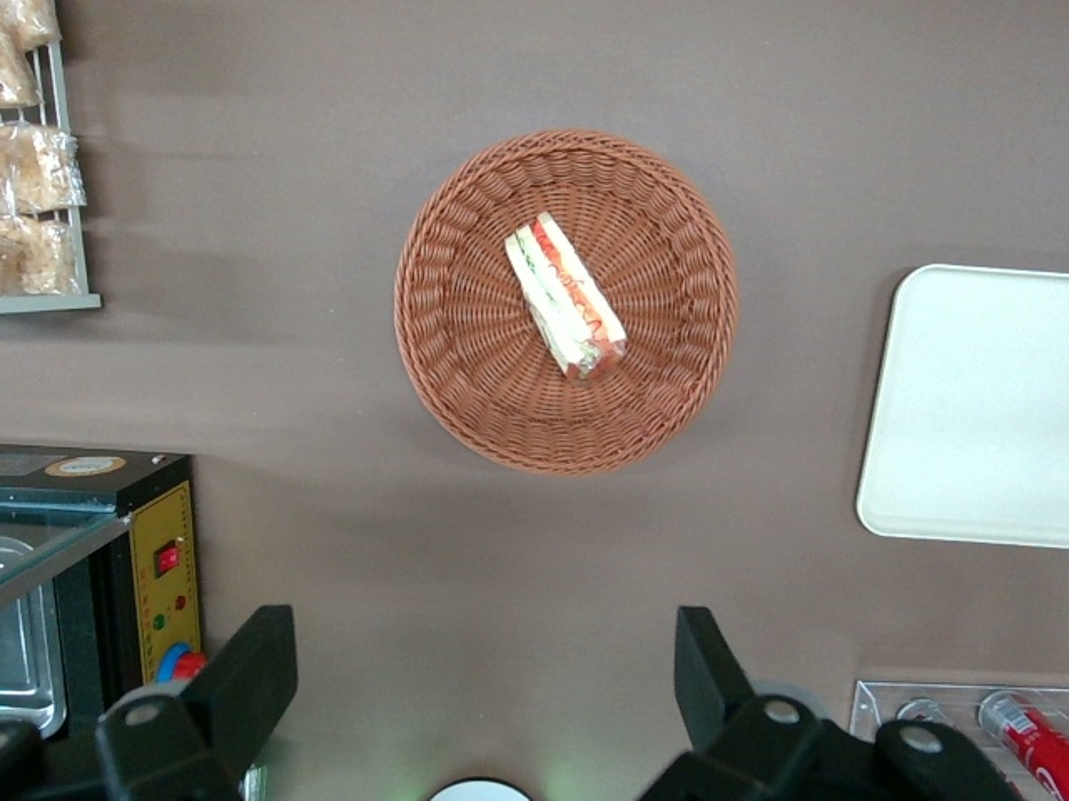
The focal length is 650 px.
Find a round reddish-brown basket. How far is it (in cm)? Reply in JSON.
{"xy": [470, 351], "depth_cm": 60.7}
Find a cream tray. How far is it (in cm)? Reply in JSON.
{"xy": [977, 409], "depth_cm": 61.8}
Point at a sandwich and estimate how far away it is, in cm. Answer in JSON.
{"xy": [567, 299], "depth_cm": 50.8}
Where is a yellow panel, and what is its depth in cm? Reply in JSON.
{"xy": [164, 576], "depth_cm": 59.0}
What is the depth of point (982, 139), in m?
0.570
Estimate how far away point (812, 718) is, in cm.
10.2
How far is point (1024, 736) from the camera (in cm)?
63.0
